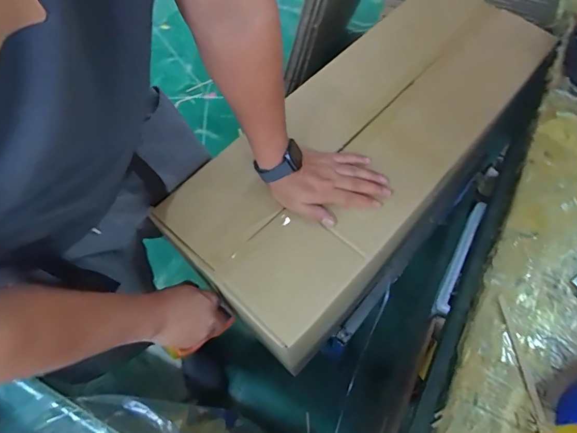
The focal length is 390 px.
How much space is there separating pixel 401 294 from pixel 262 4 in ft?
3.341

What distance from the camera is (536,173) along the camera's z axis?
1.896 feet

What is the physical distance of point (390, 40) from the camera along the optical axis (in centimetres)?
94.8

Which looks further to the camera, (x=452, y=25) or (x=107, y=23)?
(x=452, y=25)

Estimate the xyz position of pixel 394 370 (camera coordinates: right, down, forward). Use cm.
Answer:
(28.9, 42.0, 106.1)

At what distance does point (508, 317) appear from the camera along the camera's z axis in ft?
1.596

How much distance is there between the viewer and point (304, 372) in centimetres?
119.4

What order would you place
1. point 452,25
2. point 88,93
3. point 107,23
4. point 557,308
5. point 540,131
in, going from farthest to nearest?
point 452,25, point 540,131, point 557,308, point 88,93, point 107,23

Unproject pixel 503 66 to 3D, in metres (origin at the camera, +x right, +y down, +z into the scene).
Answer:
(0.420, -0.292, 0.745)

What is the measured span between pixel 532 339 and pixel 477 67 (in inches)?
22.29

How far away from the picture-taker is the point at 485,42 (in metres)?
0.776

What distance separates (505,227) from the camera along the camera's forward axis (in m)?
0.553

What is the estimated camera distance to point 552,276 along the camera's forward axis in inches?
19.91

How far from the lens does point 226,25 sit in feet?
1.248

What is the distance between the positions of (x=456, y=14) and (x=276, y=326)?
2.478 feet

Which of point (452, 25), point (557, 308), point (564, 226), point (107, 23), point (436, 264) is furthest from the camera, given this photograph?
point (436, 264)

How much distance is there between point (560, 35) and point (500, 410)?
0.695 metres

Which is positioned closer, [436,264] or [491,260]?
[491,260]

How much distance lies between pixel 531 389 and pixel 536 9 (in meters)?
0.725

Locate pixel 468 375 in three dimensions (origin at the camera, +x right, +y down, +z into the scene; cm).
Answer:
(21.6, 19.1, 46.3)

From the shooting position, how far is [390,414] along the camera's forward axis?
1.018 metres

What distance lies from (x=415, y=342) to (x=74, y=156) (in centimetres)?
95.4
